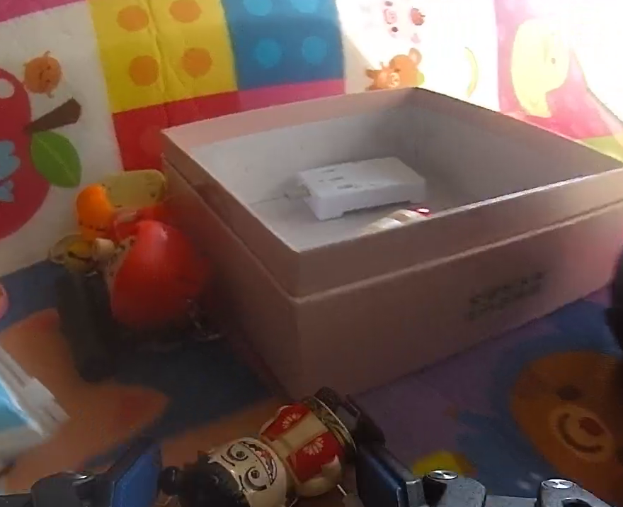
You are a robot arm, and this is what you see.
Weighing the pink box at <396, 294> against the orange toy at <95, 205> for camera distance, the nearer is the pink box.
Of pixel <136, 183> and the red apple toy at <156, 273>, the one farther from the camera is pixel <136, 183>.
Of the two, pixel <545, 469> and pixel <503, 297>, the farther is pixel <503, 297>.
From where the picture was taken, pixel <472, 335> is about 9 inches away.
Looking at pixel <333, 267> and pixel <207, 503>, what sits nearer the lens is pixel <207, 503>.
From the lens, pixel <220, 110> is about 15 inches away.
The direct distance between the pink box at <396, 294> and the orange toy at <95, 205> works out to 7 inches.
